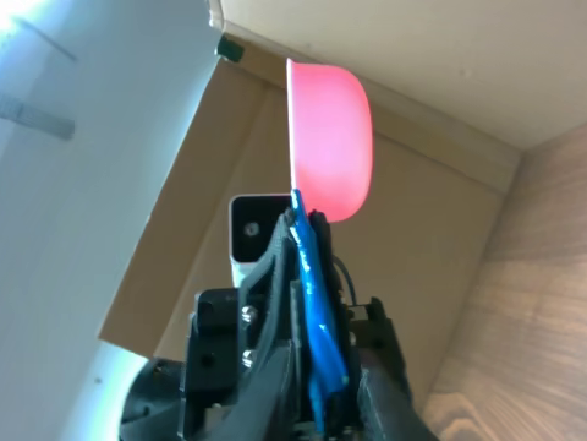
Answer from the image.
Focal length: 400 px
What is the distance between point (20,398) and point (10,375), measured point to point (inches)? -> Point (10,375) lies at a distance from point (20,398) of about 5.3 inches.
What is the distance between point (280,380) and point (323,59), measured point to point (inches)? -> Point (323,59) lies at a distance from point (280,380) of about 35.4 inches.
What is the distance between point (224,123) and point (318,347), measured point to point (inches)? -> Point (318,347) lies at a distance from point (224,123) of about 34.8 inches.
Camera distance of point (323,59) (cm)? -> In camera coordinates, point (323,59) has a depth of 88.3 centimetres.
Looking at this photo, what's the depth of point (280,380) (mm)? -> Relative to the camera, point (280,380) sits at a depth of 75 millimetres.
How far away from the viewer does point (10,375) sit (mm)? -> Point (10,375) is at a depth of 2244 millimetres.
